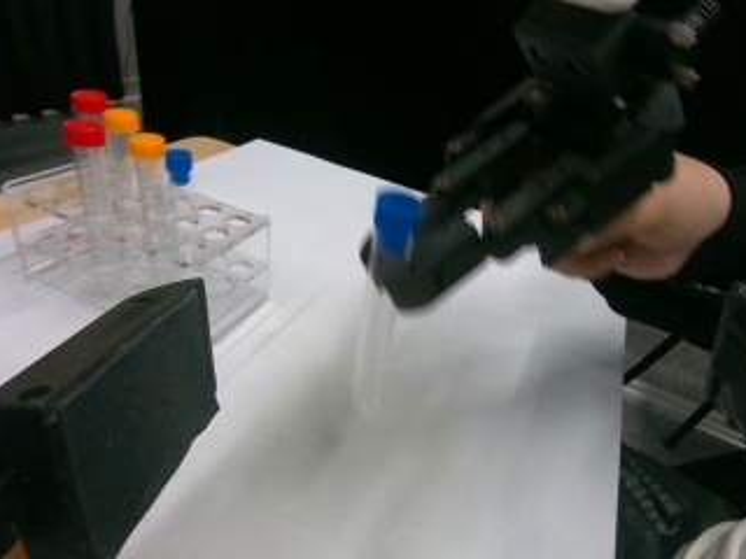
[request] If they were exactly equal in size, which would fill less of the frame: the orange cap at (145, 143) or the blue cap at (397, 203)?
[reply] the orange cap
[request] If the blue cap at (397, 203) and the orange cap at (145, 143) were swept rightward together in the camera's view, which of the blue cap at (397, 203) or the orange cap at (145, 143) would be at the back, liable to be bumped from behind?
[reply] the orange cap
[request] If I tell a helper to swap the blue cap at (397, 203) with the orange cap at (145, 143), in which direction would they carry the orange cap at (145, 143) across the image, right or left?
[reply] right
[request] Suppose the orange cap at (145, 143) were placed in the blue cap at (397, 203)'s spot. Would it appear smaller in the camera image than it does now?
[reply] no
